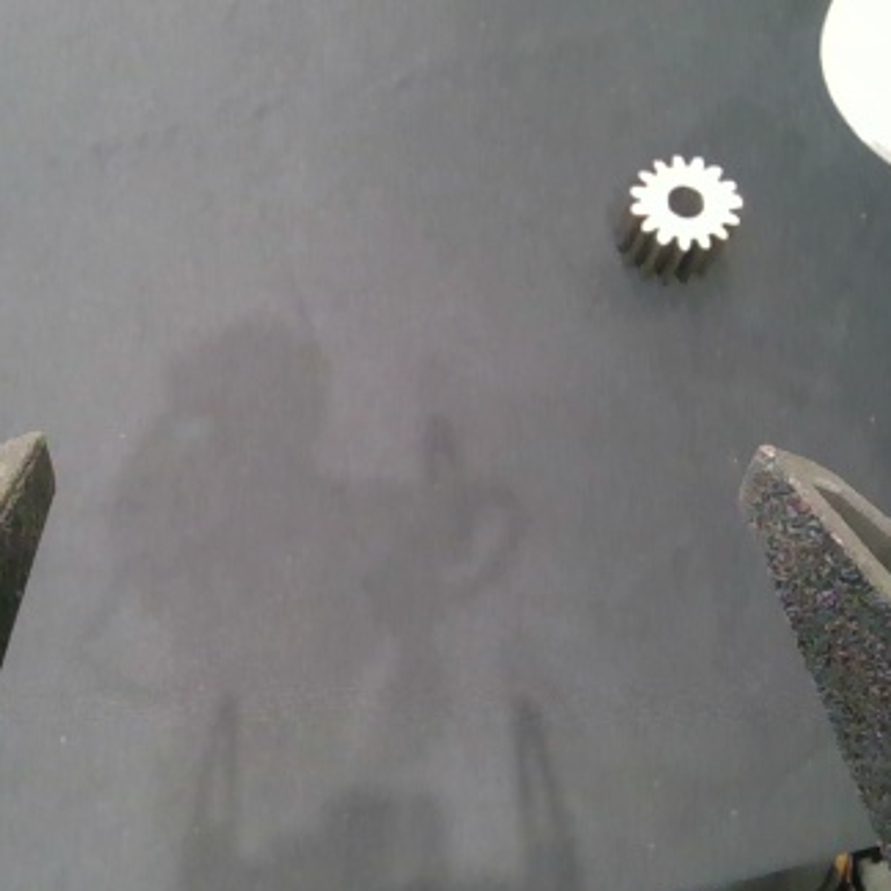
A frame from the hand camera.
Prompt: To pick up the gear located at 683,215, how wide is it across? In cm, please. Tell me briefly.
Response: I'd estimate 4.2 cm.

